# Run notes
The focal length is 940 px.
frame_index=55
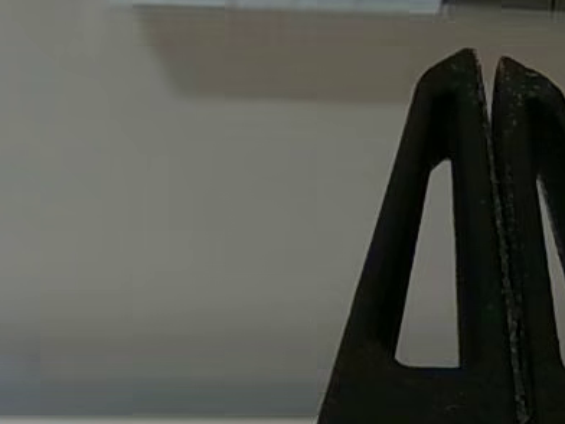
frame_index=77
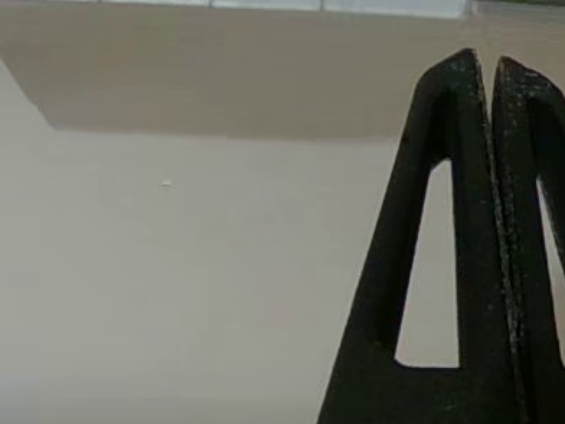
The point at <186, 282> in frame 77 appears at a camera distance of 0.214 metres.
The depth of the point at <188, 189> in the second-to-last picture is 0.305 metres.
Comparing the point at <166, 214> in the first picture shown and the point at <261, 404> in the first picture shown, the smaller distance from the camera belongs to the point at <166, 214> in the first picture shown.
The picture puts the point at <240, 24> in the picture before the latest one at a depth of 0.259 metres.
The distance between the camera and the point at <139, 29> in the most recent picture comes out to 0.160 metres.
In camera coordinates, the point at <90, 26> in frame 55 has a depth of 0.262 metres.
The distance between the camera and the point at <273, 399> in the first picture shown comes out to 0.383 metres.
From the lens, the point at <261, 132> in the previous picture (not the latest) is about 0.286 metres away.
